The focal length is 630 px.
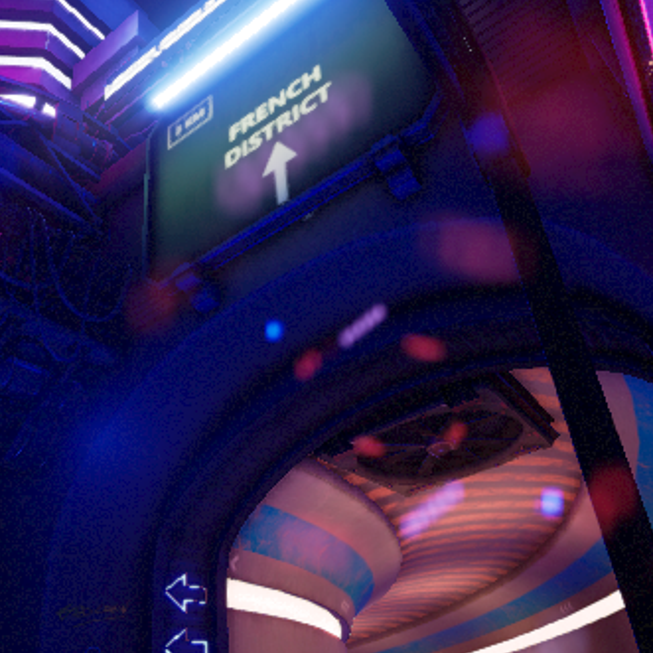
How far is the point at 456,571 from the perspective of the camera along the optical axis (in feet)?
119

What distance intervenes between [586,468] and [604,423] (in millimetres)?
227

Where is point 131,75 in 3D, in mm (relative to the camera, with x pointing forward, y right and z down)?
(23720, -6499, -8340)

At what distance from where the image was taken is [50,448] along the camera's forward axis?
50.6 feet

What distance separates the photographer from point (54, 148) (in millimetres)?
18260

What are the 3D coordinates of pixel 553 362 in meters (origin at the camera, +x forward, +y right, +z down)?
(3.05, 1.14, 0.19)

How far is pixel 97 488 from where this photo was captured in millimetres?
14987

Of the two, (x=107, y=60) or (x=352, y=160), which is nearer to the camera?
(x=352, y=160)

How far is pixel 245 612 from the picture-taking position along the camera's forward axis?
60.7 ft

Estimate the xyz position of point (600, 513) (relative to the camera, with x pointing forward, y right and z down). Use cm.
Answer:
(259, 121, 83)

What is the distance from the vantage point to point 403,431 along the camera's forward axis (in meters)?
18.3

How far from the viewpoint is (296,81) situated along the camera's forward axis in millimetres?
14694

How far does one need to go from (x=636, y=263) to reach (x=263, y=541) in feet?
47.9

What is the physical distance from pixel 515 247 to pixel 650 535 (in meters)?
1.70

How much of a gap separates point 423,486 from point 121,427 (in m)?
10.2

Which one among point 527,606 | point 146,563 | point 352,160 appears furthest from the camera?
point 527,606

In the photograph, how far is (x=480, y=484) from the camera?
24.4 meters

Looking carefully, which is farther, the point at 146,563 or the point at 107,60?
the point at 107,60

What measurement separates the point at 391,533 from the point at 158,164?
53.6ft

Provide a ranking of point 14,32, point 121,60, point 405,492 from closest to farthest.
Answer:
point 405,492, point 121,60, point 14,32

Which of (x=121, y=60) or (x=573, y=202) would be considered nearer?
(x=573, y=202)

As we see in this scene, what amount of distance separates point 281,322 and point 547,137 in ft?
22.3

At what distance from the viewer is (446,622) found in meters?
43.8
